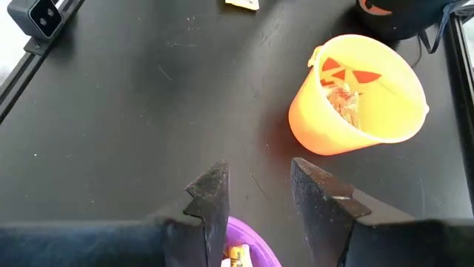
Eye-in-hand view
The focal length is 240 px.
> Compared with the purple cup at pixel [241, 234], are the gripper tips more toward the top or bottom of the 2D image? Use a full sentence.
The gripper tips are nearer the top of the 2D image than the purple cup at pixel [241, 234].
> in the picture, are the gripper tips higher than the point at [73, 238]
Yes.
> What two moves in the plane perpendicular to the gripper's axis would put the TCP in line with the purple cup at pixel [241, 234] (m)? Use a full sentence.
To center the purple cup at pixel [241, 234] on the tool axis, the gripper moves 0.007m to the left and 0.096m down.
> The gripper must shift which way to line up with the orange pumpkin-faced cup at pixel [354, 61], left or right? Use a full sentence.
With respect to the fingers, the orange pumpkin-faced cup at pixel [354, 61] is located on the right.
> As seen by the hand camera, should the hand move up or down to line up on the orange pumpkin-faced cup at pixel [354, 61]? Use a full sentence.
For the jaws to point directly at the orange pumpkin-faced cup at pixel [354, 61], the camera frame direction is up.
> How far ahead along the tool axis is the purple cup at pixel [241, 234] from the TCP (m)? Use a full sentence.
The approach-axis offset between the TCP and the purple cup at pixel [241, 234] is 0.063m.
